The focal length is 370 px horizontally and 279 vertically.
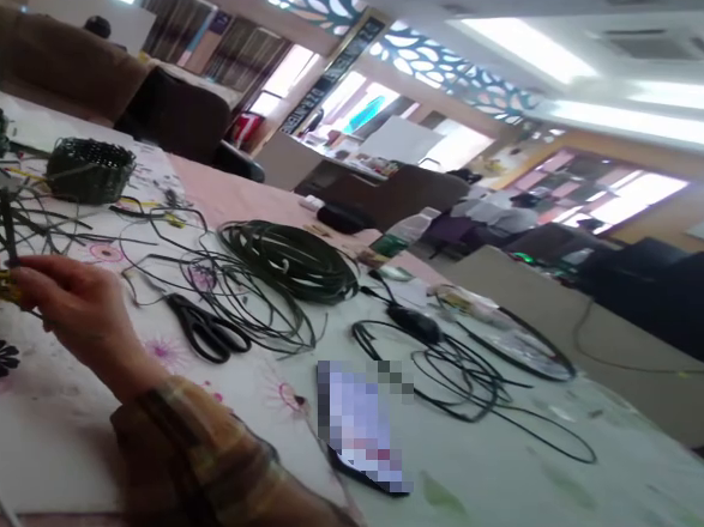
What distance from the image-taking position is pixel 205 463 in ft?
0.764

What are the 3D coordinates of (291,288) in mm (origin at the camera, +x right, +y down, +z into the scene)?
(-92, 59, 697)

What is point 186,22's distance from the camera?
4.010m

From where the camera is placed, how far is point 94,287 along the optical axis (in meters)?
0.224

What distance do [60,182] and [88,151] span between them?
0.367ft

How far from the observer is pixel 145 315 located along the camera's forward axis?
0.397 m

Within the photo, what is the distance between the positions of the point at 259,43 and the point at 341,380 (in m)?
6.131

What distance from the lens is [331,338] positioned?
635mm

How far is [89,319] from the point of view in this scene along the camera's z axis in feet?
0.701

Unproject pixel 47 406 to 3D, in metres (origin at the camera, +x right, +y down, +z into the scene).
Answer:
(-0.214, 0.156, 0.231)

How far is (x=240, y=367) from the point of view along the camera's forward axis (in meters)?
0.436

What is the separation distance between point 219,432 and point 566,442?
0.706 m

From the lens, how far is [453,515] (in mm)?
479

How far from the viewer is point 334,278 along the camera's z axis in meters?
0.830

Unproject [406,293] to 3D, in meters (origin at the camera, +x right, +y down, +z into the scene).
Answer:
(0.107, 0.091, 1.077)

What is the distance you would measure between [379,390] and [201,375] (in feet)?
0.870
